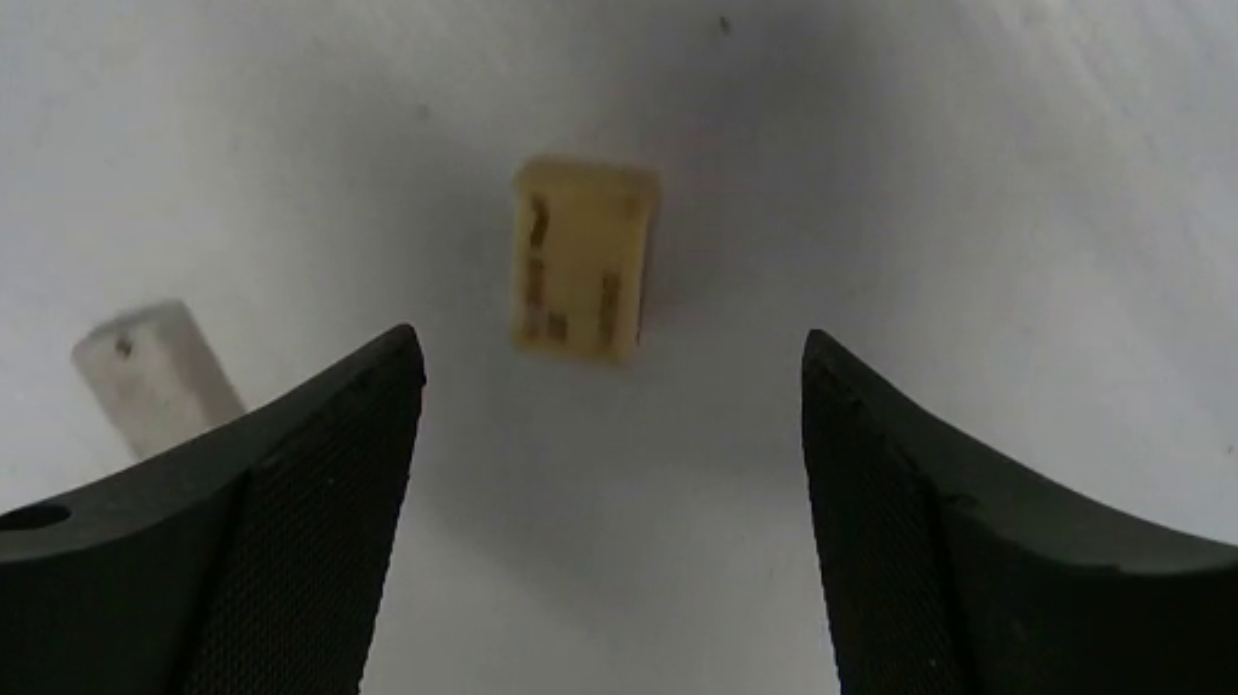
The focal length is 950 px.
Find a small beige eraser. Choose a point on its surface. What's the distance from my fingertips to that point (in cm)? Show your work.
Where the fingertips would meet: at (607, 350), depth: about 14.9 cm
Small beige eraser: at (585, 211), depth: about 15.3 cm
Ahead = object depth - fingertip depth = 15.3 - 14.9 = 0.4 cm
Right of the fingertips: about -0.4 cm
Down from the fingertips: about -2.2 cm
Straight-line distance = sqrt(ahead^2 + right^2 + down^2) = sqrt(0.4^2 + (-0.4)^2 + (-2.2)^2) = 2.3 cm
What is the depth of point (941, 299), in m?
0.164
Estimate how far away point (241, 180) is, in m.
0.174
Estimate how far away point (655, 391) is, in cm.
18.0
